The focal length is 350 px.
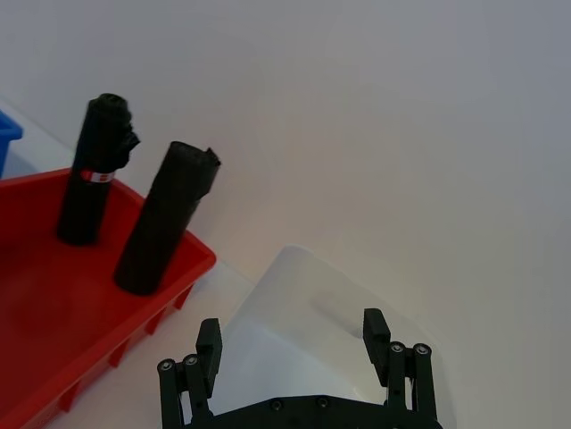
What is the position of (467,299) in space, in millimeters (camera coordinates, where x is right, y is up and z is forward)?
(209, -96, 396)

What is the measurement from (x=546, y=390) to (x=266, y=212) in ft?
1.249

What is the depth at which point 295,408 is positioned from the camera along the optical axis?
10.2cm

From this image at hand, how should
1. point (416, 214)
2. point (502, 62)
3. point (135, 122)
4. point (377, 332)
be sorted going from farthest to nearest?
point (135, 122), point (416, 214), point (502, 62), point (377, 332)

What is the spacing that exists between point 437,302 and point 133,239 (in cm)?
34.1

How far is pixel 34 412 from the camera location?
0.181 m

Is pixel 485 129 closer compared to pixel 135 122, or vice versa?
pixel 485 129

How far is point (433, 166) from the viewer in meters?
0.368

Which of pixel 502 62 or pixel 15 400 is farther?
pixel 502 62

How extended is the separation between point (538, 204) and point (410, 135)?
5.57 inches

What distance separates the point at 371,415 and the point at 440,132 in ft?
1.056

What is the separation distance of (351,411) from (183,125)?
0.412 m

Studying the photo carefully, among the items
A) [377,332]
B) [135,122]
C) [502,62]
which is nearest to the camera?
[377,332]

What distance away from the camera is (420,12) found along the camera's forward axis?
33.1cm

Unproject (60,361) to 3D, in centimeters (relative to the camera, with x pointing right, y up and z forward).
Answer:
(-17.7, -11.6, 27.5)

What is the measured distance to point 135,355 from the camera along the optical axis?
313mm

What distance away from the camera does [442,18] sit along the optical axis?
0.327m

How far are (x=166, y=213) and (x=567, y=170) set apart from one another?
377 mm

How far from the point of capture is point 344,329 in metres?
0.399

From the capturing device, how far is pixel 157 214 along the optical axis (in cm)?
31.9

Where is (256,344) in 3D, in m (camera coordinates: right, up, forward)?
(-0.030, -0.143, 0.387)

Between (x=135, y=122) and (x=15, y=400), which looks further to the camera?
(x=135, y=122)

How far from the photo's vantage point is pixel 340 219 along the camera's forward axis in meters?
0.418
